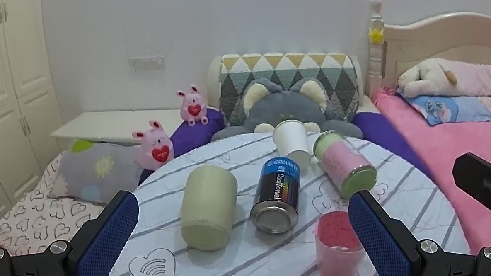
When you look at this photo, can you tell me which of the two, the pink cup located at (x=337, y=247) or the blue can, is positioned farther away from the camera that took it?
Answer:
It's the blue can.
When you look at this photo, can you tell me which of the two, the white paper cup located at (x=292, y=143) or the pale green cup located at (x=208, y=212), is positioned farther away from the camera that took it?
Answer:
It's the white paper cup.
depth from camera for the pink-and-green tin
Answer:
It's 36.5 centimeters away.
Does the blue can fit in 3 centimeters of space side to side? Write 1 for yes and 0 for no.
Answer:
0
